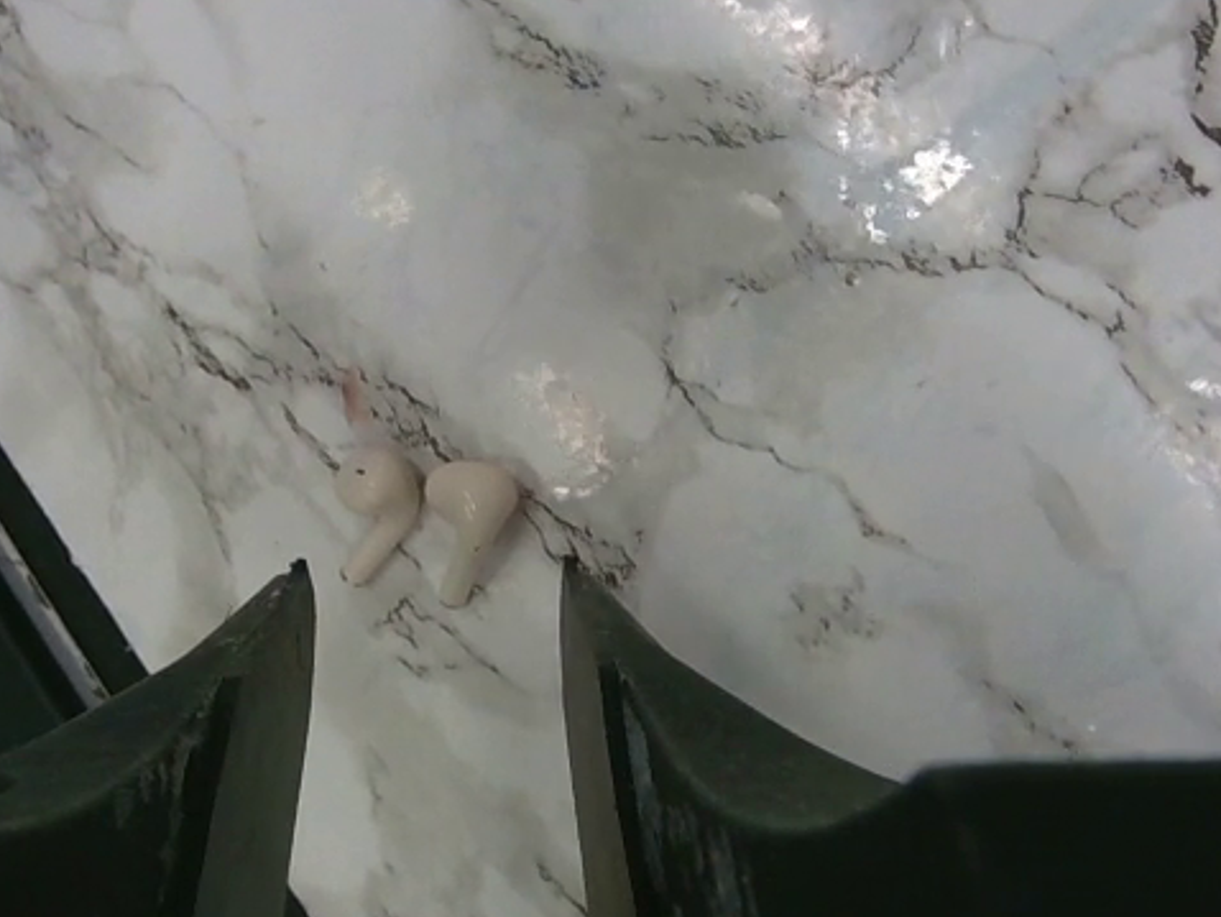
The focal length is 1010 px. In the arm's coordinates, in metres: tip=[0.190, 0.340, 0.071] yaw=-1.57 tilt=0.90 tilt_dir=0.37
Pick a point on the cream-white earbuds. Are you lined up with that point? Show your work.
Cream-white earbuds: at (471, 499)
Where the gripper would land if lowered vertically: (564, 553)
Error right in the picture ≈ -0.015 m
Error up in the picture ≈ 0.011 m
Picture right, in the arm's axes = (cos(yaw), sin(yaw)) = (cos(-1.57), sin(-1.57)) = (0.001, -1.000)
Picture up, in the arm's axes = (-sin(yaw), cos(yaw)) = (1.000, 0.001)
Move = error right · picture right + error up · picture up = -0.015 · (0.001, -1.000) + 0.011 · (1.000, 0.001) = (0.011, 0.015) m
Goal = tip + move = (0.190, 0.340) + (0.011, 0.015) = (0.201, 0.355) m
Distance to move = √(0.011² + 0.015²) = 0.019 m
Lined up (within 0.02 m)? 0.019 < 0.02, so yes
